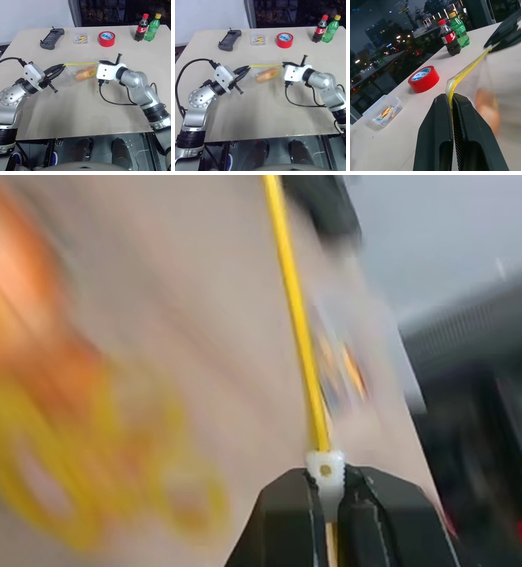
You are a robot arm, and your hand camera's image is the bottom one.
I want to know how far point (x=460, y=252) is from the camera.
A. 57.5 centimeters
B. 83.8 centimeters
B
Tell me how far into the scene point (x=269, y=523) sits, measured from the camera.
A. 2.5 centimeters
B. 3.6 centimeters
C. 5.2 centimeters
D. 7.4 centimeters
D
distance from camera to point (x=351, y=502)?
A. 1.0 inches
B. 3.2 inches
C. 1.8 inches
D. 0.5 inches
B
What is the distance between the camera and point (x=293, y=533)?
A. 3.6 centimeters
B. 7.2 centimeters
B
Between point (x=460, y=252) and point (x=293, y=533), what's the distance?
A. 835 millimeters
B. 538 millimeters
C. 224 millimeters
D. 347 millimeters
A
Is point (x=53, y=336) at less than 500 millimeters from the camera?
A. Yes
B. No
A
